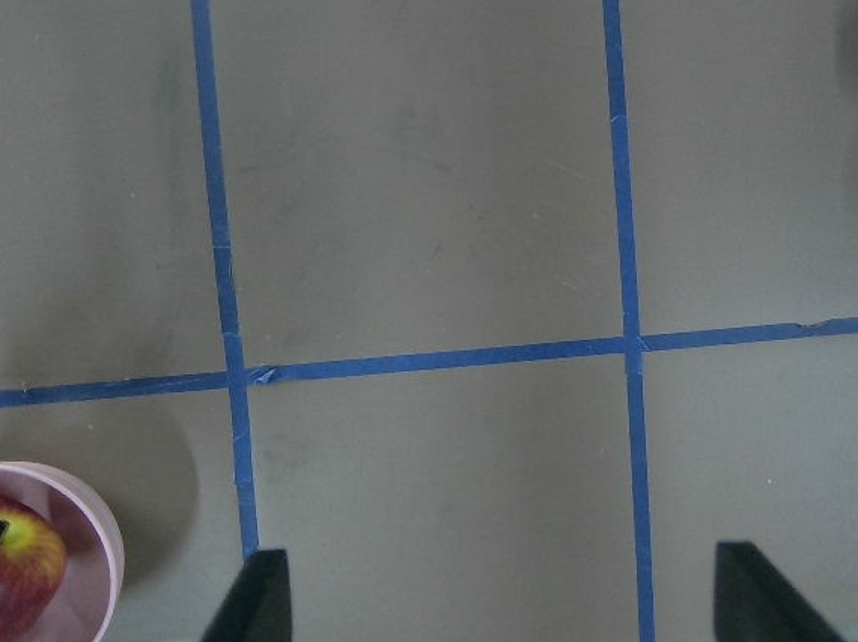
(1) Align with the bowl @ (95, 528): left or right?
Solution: Left
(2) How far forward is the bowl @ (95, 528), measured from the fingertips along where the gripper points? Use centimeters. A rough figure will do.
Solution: ~19 cm
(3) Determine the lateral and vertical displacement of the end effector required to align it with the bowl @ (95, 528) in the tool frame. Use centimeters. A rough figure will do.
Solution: 19 cm left / 7 cm down
